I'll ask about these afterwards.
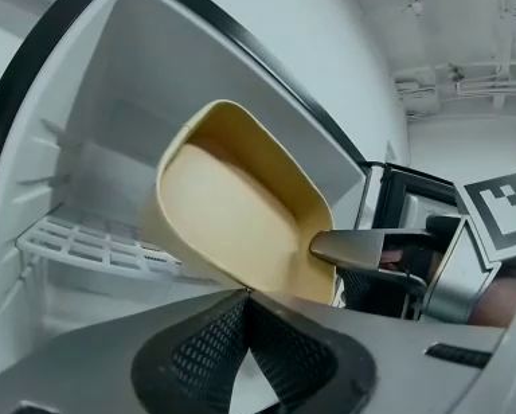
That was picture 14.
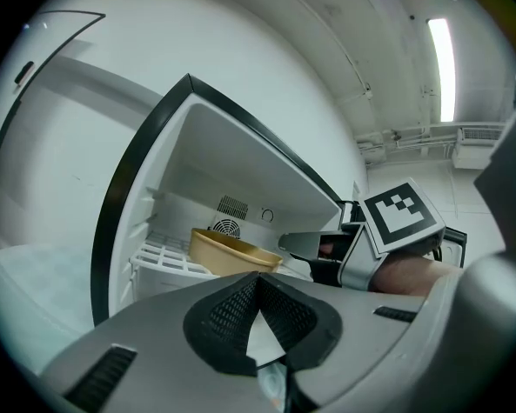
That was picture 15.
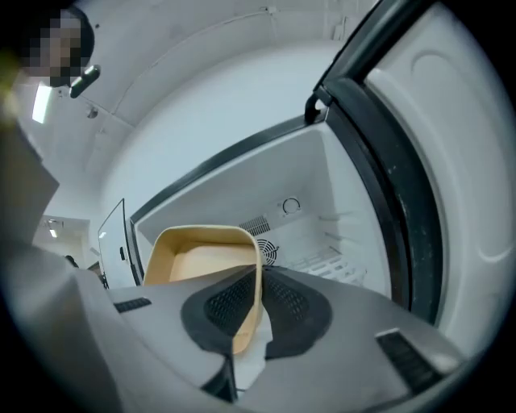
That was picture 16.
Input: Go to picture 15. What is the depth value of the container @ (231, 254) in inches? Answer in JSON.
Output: {"value_in": 6.9}
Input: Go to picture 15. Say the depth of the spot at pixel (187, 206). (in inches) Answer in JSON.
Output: {"value_in": 11.7}
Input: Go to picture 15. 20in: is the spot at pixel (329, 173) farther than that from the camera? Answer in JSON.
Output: {"value": true}
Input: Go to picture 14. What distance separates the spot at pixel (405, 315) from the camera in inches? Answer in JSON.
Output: {"value_in": 4.8}
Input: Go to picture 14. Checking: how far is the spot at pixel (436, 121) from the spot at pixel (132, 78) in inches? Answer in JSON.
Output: {"value_in": 132.4}
